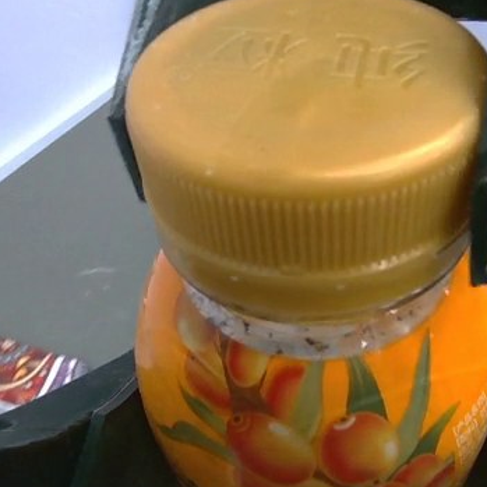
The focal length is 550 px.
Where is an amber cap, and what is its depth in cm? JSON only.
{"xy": [303, 120], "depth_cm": 5.1}
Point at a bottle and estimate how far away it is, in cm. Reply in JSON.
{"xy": [318, 350], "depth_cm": 6.9}
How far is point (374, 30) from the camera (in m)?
0.062
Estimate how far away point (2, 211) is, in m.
0.673
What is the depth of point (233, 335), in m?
0.072
